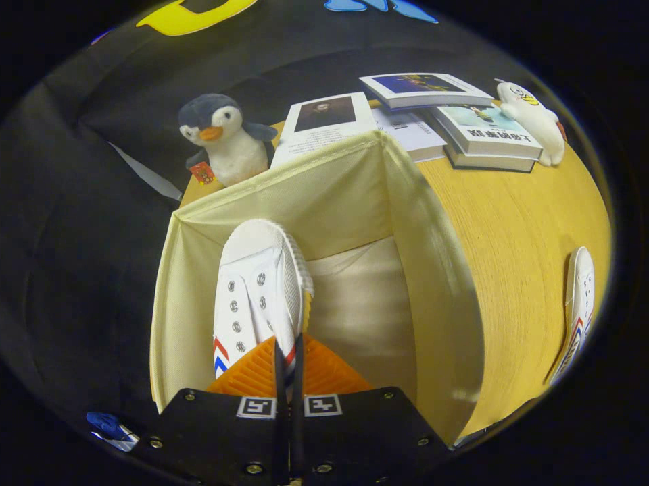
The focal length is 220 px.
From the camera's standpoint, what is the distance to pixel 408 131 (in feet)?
1.069

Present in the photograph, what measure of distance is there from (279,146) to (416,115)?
281 mm

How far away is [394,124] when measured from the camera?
346mm

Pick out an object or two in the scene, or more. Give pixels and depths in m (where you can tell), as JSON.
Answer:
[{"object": "penguin toy", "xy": [225, 138], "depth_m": 0.293}, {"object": "white plush", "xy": [536, 119]}, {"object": "white shoe", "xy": [255, 290]}, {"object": "open box", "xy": [430, 269]}, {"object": "bench", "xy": [513, 223]}]

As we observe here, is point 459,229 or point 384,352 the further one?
point 459,229

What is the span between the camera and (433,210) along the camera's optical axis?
0.357 feet

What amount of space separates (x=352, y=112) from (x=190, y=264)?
1.249ft

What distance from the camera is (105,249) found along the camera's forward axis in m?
0.487

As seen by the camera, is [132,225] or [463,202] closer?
[463,202]

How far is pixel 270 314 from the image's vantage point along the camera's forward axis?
0.125m

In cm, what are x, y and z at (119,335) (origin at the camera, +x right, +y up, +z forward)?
(-69.2, -36.8, 44.9)

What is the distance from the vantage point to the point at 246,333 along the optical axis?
12.5 centimetres

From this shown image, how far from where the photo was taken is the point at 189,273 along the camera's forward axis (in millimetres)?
177

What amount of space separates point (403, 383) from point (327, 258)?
21.0 cm

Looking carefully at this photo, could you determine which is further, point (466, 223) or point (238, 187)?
point (466, 223)

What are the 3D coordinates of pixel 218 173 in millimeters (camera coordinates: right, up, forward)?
(-189, 151, 357)

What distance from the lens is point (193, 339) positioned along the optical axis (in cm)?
15.3

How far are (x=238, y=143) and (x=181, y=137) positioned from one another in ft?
1.683
